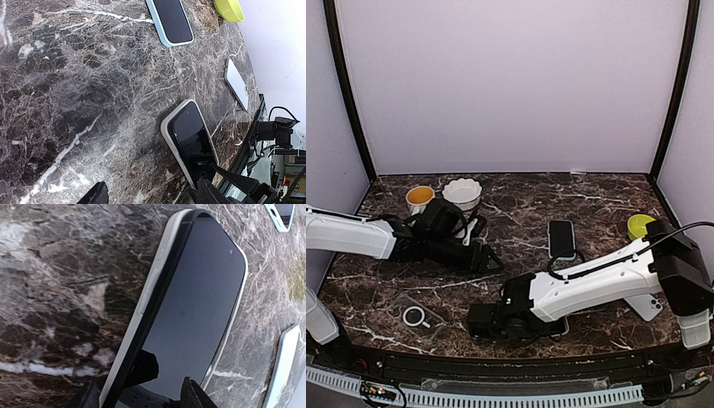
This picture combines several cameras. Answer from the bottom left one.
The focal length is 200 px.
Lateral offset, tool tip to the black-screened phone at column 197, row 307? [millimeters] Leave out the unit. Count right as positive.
35
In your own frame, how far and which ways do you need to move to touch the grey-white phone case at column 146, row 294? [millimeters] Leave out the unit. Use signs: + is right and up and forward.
(3, 39, 34)
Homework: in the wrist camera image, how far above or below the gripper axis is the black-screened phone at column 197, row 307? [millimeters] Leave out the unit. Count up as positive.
28
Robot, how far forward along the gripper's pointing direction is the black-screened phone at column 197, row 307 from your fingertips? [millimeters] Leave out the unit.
38
